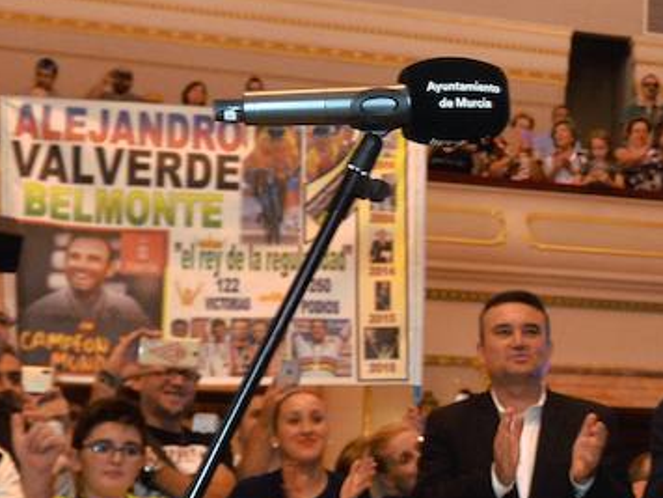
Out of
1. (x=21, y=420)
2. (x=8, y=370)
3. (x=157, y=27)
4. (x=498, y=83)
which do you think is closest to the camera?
(x=498, y=83)

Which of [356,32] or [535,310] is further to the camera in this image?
[356,32]

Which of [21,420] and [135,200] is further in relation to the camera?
[135,200]

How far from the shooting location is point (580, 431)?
3.49 meters

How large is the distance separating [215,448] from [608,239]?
8380 millimetres

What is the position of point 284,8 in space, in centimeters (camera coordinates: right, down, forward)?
(-37, -198, 1217)

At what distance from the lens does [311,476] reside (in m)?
4.13

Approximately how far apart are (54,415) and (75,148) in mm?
4099

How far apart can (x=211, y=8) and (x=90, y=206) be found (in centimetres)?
523

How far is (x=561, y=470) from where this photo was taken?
3.49 meters

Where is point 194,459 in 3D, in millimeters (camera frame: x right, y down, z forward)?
(-417, 648, 4475)

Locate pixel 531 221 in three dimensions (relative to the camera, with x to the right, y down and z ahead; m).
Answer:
(1.40, -0.20, 9.99)

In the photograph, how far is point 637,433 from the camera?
1018 cm

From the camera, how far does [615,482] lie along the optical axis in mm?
3475

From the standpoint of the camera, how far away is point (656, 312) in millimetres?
10077

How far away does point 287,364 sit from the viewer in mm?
5094

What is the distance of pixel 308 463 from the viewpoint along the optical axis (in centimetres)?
411

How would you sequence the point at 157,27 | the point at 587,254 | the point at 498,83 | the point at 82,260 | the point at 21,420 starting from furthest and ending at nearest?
the point at 157,27 > the point at 587,254 > the point at 82,260 > the point at 21,420 > the point at 498,83

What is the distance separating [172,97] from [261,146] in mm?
4568

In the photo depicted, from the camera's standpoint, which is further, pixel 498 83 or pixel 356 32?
pixel 356 32

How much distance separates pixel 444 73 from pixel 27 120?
5.41 meters

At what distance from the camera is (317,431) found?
4.10m

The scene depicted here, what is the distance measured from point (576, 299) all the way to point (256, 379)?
8288 mm
